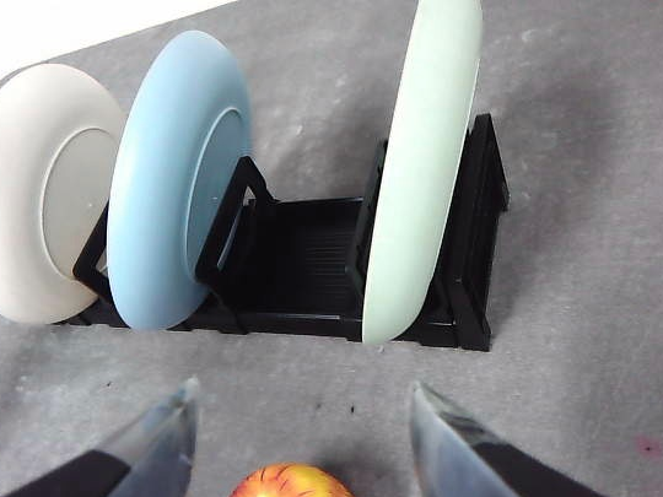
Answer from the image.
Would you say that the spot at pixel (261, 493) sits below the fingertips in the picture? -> Yes.
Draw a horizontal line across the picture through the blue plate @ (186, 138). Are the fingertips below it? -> Yes.
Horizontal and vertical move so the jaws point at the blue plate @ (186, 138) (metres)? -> The offset is 0.063 m to the left and 0.043 m up.
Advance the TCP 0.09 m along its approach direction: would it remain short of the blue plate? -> yes
